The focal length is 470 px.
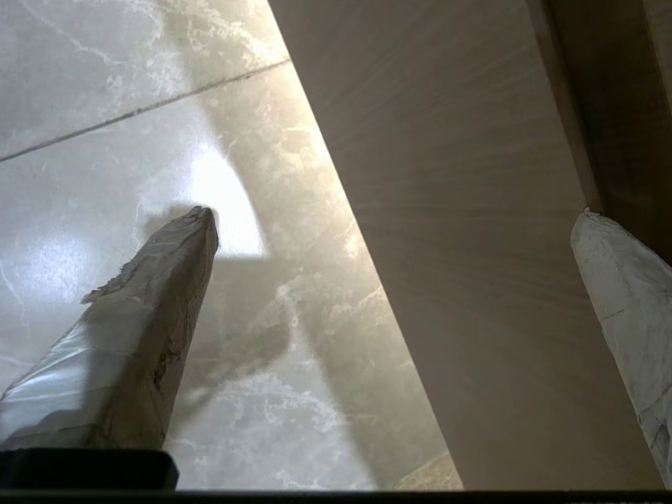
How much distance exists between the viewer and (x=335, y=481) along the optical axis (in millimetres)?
645

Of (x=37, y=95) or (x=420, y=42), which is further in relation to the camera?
(x=37, y=95)

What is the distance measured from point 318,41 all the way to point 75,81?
0.371 metres

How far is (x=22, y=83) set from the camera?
0.519 metres

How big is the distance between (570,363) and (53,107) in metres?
0.571

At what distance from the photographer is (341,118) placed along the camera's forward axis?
1.025ft

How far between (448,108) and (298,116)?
0.433 metres

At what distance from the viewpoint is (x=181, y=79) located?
557 mm

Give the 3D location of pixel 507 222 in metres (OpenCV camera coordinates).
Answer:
(0.066, -0.011, 0.178)

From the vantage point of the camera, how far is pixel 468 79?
164 millimetres

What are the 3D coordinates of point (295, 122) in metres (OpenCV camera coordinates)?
(-0.050, -0.162, 0.593)

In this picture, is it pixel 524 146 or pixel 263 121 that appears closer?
pixel 524 146

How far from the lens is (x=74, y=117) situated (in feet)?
1.751

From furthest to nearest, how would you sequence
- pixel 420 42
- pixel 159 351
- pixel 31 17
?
pixel 31 17, pixel 420 42, pixel 159 351

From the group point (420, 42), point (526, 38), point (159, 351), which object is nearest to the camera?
point (159, 351)

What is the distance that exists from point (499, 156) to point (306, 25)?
191mm

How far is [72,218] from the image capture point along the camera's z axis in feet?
1.775

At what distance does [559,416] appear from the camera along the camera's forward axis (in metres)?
0.197

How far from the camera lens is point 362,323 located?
635mm

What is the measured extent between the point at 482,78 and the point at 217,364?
518 mm

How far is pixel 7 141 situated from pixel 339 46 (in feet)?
1.441

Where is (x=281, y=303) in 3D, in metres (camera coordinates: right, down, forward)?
(-0.069, 0.066, 0.606)
